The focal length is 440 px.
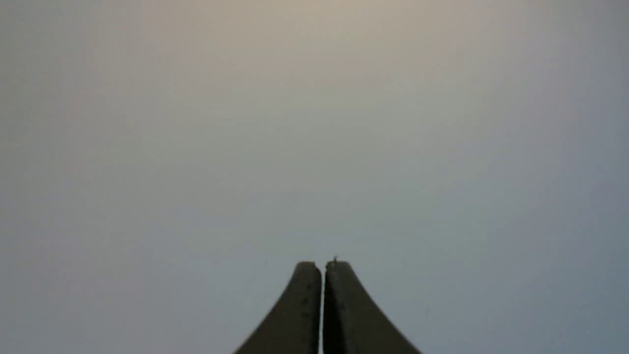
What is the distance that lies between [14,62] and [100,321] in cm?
24.2

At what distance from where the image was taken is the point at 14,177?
38.9cm

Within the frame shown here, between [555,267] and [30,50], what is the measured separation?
1.666 feet

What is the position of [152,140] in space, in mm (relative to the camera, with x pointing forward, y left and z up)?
(396, 146, 38)

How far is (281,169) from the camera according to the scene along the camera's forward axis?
1.303 feet

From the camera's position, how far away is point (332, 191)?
0.397 m

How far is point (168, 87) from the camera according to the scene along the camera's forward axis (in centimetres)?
40.0

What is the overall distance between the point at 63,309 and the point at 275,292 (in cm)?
18.2

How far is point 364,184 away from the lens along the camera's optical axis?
0.398m

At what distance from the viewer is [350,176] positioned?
0.399 metres

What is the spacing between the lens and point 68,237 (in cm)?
38.7

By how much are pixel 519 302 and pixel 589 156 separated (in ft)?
0.486

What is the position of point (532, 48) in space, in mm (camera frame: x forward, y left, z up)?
(415, -201, 124)

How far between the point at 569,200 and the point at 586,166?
3.5 centimetres

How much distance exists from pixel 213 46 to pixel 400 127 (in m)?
0.186

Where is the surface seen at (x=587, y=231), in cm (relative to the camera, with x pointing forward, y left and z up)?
(40.3, -24.5, -4.4)

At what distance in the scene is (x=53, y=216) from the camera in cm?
38.8

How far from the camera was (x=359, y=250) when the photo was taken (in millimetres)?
393
